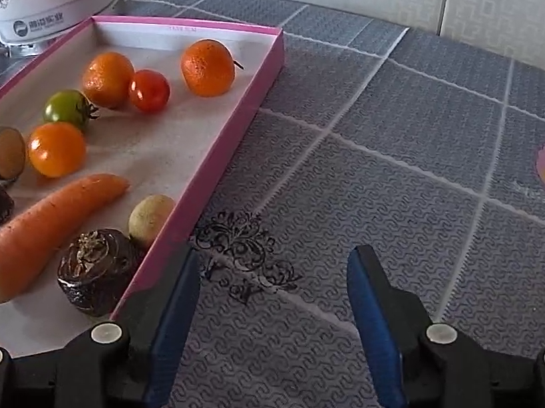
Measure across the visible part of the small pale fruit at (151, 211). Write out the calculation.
Actual size ≈ 2.5 cm
Opposite edges: (134, 240), (162, 194)
Size in the image = √((162 - 134)² + (240 - 194)²) = 54 px
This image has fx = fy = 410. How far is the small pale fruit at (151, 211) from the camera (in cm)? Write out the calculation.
Depth = focal length × actual size / size in the image = 410 × 2.5 / 54 = 19.0 cm
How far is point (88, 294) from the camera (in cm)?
15.1
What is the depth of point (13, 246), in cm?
16.1
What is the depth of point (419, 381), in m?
0.07
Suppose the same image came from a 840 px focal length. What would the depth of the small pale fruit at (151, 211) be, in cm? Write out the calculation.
Depth = focal length × actual size / size in the image = 840 × 2.5 / 54 = 38.9 cm
